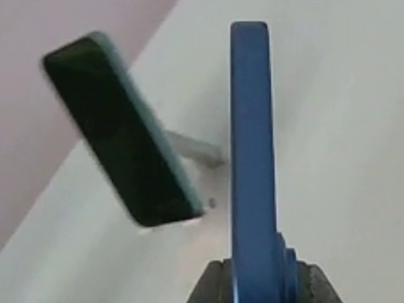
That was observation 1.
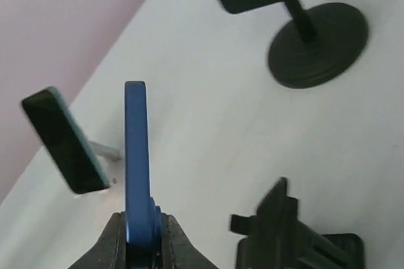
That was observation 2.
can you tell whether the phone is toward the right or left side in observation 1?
left

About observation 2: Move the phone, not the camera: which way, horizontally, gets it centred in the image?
right

